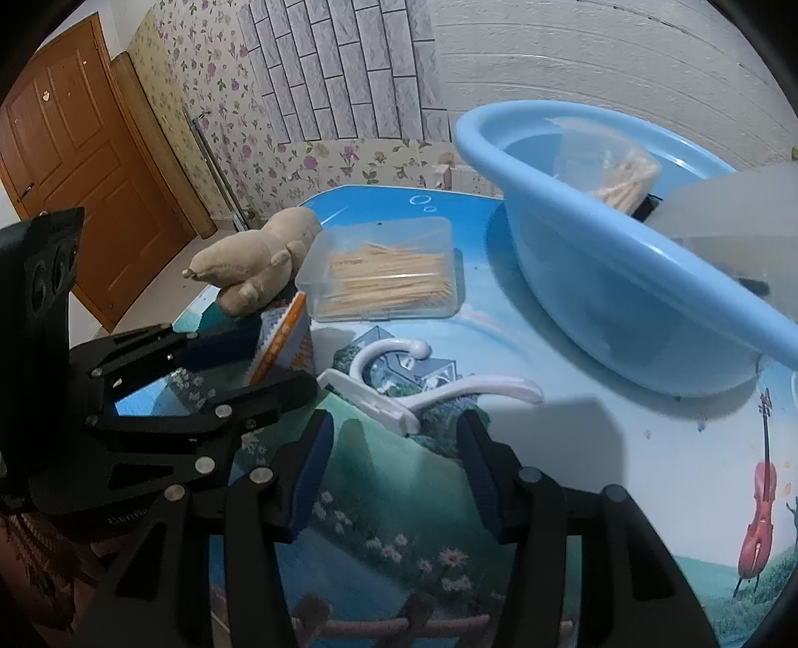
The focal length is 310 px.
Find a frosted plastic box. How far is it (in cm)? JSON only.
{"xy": [392, 268], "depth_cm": 18.2}
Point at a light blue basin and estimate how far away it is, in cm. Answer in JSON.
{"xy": [652, 311], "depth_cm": 7.3}
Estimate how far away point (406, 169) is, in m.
0.78
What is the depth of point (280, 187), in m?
1.10
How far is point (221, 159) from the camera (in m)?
1.09
